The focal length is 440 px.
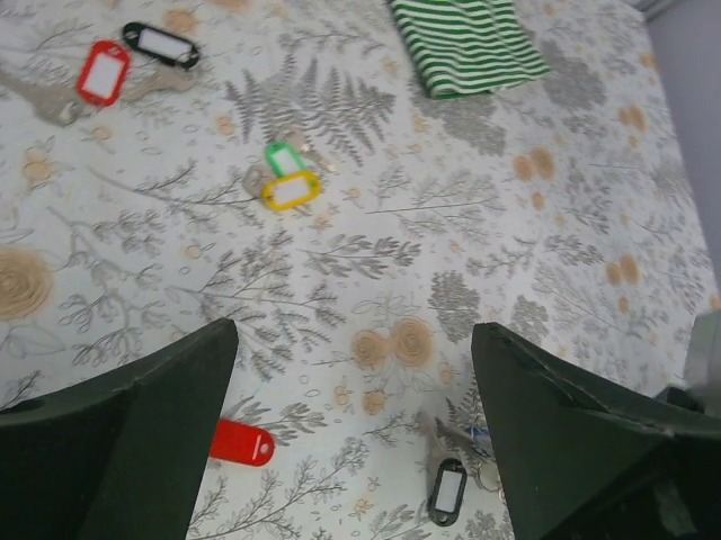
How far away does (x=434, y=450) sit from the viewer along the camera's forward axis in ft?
1.11

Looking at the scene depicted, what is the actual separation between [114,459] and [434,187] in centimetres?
35.8

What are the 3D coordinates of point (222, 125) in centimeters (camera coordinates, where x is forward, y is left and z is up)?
(30.6, 9.9, 10.6)

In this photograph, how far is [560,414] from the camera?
0.09 metres

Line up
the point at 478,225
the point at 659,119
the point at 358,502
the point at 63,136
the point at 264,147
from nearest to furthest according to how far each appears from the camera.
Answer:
the point at 63,136 < the point at 358,502 < the point at 264,147 < the point at 478,225 < the point at 659,119

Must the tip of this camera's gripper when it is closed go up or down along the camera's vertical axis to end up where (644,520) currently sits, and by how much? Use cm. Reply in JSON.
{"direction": "down", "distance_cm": 1.8}

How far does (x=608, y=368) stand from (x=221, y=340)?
47.3cm

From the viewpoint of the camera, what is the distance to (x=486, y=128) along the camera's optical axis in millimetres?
457

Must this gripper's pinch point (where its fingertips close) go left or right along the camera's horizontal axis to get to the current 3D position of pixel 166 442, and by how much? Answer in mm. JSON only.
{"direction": "left", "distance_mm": 40}

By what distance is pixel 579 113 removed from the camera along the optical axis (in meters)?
0.57

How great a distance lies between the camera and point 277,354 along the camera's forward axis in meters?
0.29

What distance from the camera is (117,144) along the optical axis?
10.54 inches

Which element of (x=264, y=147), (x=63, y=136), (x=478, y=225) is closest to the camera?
(x=63, y=136)

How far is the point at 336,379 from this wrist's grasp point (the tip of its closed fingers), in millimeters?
169

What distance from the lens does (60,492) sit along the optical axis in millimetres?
64

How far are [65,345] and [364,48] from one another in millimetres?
333

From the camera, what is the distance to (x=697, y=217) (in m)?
0.71

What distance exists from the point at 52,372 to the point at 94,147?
0.434ft

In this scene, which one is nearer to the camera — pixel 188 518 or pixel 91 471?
pixel 91 471

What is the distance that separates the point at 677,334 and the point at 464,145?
0.40 m

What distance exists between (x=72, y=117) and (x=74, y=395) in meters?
0.24

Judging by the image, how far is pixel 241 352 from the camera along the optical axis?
27.9 centimetres

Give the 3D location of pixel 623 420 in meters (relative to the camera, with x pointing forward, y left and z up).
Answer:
(0.068, -0.041, -0.023)

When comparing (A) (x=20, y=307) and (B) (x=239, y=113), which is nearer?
(A) (x=20, y=307)

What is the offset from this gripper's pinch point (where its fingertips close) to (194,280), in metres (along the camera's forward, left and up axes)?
(0.124, 0.102, 0.016)

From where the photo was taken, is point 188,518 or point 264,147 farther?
point 264,147

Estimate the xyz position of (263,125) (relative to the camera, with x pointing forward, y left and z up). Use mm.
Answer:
(322, 74, 111)
